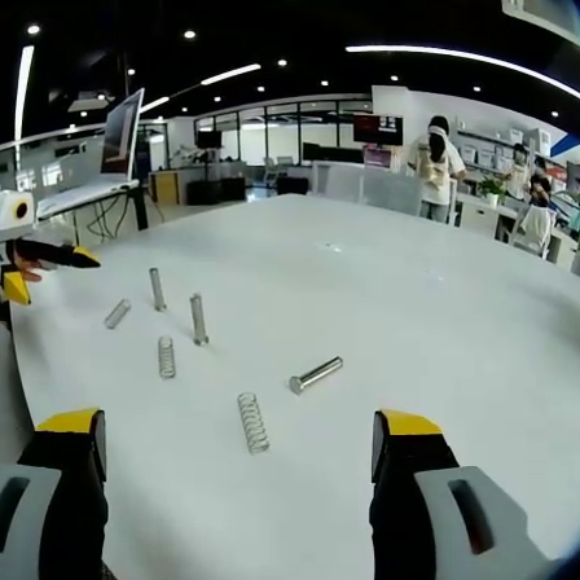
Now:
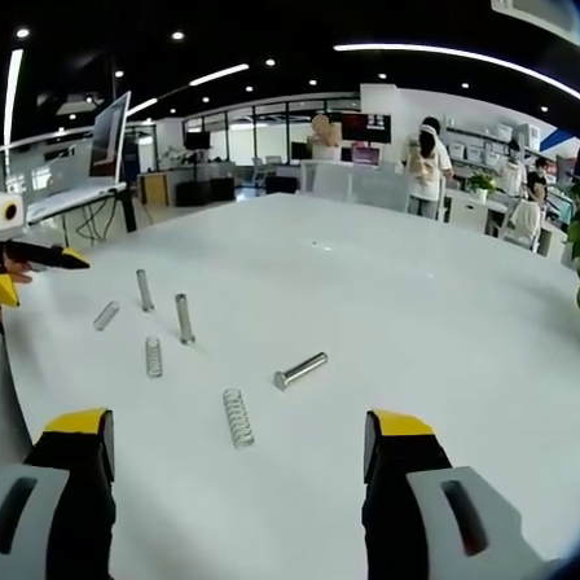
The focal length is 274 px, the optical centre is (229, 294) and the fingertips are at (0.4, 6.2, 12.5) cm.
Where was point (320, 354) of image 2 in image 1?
[336, 358]
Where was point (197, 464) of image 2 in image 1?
[210, 468]
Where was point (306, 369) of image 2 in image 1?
[321, 374]
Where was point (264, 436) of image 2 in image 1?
[279, 442]
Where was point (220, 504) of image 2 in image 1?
[232, 509]
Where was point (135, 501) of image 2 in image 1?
[137, 503]
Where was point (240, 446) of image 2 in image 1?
[255, 451]
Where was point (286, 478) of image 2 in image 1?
[299, 483]
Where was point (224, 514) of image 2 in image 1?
[236, 520]
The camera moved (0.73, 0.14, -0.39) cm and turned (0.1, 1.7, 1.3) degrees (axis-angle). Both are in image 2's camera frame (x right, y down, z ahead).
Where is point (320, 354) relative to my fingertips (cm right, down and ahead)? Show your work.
Match in image 1: (336, 358)
Lens distortion: small
Corrected for the turn = (336, 358) rotated by (-0.1, -1.7, -1.3) degrees = (328, 355)
Disparity in x = 328 - 320 = 8 px, too small to triangulate
Estimated depth ≈ 26.4 cm
Right of the camera ≈ 9.3 cm
Down from the camera ≈ 6.1 cm
From the fingertips = (right, down, depth) - fingertips = (9.3, 6.1, 26.4) - (0.4, 6.2, 12.5) = (8.9, -0.1, 13.9) cm
Between the fingers? no
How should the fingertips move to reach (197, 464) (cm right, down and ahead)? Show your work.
Match in image 1: (210, 468)
Lens distortion: too large to triangulate
Estimated depth ≈ 17.3 cm
Right of the camera ≈ -2.4 cm
Down from the camera ≈ 12.5 cm
From the fingertips = (right, down, depth) - fingertips = (-2.4, 12.5, 17.3) - (0.4, 6.2, 12.5) = (-2.8, 6.3, 4.8) cm
Between the fingers? no
